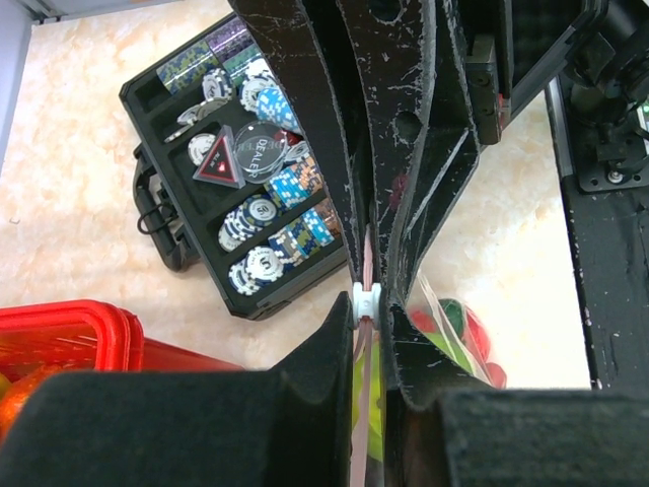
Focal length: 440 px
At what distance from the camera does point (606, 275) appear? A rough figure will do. It's about 0.39 m away.
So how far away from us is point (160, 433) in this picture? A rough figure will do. Roughly 0.03 m.
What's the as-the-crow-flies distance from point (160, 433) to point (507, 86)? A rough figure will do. Around 0.16 m.
